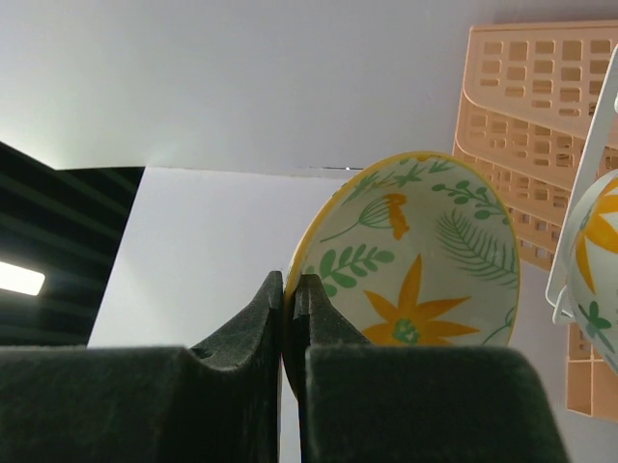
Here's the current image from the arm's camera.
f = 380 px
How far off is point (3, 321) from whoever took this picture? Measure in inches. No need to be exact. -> Its depth is about 74in.
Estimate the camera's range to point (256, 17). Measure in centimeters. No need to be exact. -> Its depth is about 40cm.
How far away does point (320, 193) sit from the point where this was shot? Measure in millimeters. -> Around 710mm.
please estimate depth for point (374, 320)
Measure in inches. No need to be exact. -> Depth: 7in.
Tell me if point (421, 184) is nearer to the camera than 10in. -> yes
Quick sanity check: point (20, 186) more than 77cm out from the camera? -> yes
